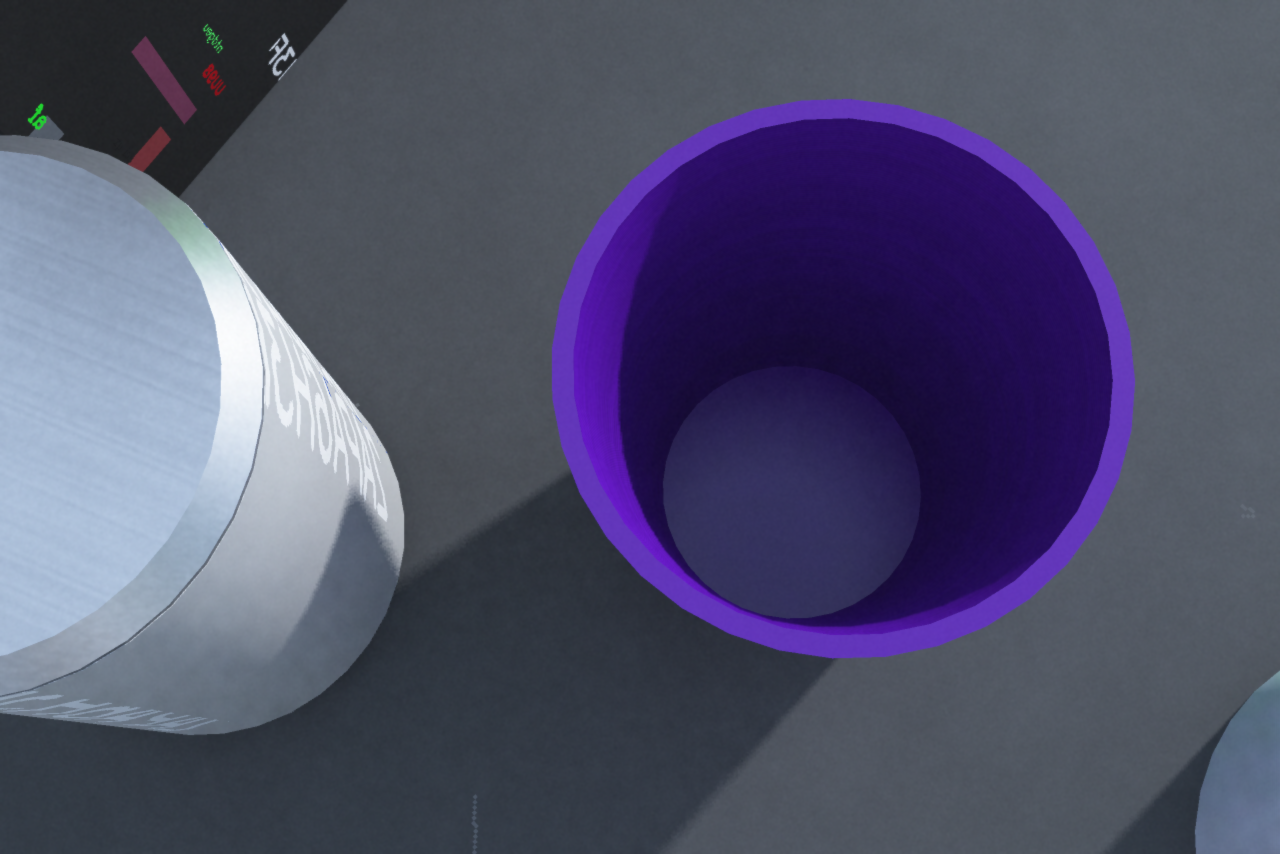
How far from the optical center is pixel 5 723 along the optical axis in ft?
0.922

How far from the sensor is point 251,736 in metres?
0.280

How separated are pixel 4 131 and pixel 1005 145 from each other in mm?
192

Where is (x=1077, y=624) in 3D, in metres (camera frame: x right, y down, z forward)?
(0.084, 0.038, 0.281)

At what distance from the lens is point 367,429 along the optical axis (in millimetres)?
268

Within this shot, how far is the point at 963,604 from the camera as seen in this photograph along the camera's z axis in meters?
0.200

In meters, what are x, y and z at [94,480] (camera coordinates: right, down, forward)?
(-0.066, 0.007, 0.179)

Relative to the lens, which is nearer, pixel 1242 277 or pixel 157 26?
pixel 157 26

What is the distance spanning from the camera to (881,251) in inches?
9.55

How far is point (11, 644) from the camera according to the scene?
174mm

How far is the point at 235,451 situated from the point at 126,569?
0.062ft

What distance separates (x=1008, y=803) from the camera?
0.274 metres

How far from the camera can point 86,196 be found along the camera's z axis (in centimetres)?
18.8

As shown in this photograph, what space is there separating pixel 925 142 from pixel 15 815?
206mm

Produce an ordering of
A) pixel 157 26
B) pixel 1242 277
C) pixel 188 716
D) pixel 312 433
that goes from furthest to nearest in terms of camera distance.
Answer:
pixel 1242 277 > pixel 157 26 > pixel 188 716 > pixel 312 433

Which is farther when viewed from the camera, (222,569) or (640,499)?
(640,499)

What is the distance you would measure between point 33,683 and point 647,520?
102 mm
